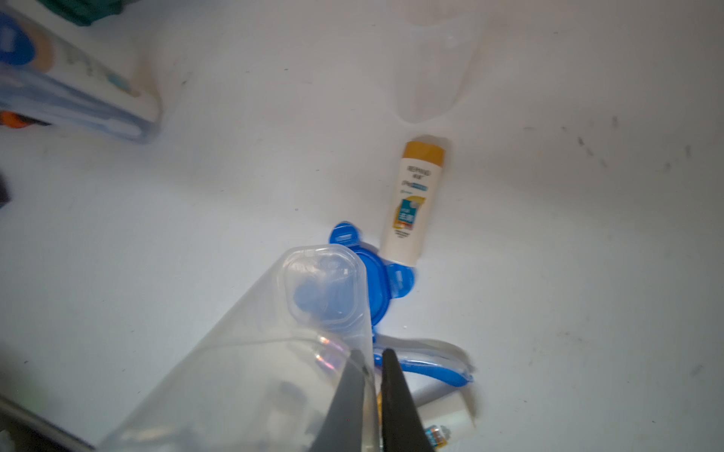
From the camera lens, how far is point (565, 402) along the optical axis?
250 millimetres

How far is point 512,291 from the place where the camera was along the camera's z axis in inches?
10.31

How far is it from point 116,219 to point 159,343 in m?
0.152

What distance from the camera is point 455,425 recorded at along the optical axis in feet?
0.833

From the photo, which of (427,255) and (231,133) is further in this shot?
(231,133)

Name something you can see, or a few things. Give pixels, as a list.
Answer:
- jar [255, 351]

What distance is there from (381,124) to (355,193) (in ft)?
0.259

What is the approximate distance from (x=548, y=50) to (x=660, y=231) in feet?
0.686

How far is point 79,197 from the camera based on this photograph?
1.053 feet

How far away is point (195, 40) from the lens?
12.63 inches

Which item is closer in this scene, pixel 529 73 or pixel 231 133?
pixel 529 73

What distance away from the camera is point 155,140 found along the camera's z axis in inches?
12.45

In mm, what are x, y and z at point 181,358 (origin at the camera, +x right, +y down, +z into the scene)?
(-215, 148, 292)

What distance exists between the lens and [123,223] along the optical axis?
313 mm

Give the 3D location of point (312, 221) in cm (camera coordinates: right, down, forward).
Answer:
(-6.3, 0.0, 28.8)

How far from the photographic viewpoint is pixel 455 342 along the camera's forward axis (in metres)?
0.264

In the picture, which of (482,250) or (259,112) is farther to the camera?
(259,112)

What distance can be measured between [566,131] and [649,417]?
0.895 ft
